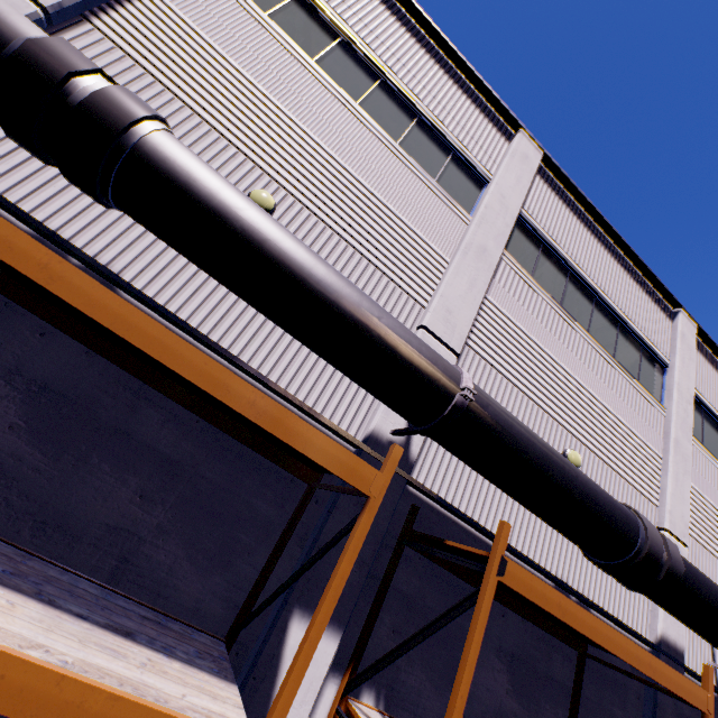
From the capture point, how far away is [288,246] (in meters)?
4.15

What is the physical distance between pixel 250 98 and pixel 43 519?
694 cm

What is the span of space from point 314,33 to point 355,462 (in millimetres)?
8962

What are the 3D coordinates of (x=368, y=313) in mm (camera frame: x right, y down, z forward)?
(118, -561, 4430)

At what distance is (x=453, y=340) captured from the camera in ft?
22.5

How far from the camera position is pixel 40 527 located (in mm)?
3803

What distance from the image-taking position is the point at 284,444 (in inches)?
179

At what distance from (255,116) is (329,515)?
6.70 meters

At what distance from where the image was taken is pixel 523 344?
8.10 m

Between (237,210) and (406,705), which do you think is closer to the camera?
(237,210)

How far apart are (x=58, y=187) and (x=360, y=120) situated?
553 cm

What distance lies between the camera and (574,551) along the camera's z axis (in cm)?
731

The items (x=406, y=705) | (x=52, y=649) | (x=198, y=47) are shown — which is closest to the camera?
(x=52, y=649)

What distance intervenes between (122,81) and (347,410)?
5.98 meters

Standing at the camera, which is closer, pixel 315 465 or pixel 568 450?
pixel 315 465

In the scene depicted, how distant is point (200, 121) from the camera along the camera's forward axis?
18.9 feet

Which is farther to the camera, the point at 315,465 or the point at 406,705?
the point at 406,705

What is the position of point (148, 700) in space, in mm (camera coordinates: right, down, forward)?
(-1475, 2396, 2518)

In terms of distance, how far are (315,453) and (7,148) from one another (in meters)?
5.42

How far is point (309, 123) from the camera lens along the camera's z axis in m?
6.79

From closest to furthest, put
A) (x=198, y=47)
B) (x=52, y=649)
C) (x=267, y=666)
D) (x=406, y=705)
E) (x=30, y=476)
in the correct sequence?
(x=52, y=649), (x=30, y=476), (x=267, y=666), (x=406, y=705), (x=198, y=47)

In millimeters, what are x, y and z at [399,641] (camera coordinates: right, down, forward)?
(599, 4126, 5250)

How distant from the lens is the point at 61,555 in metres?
3.82
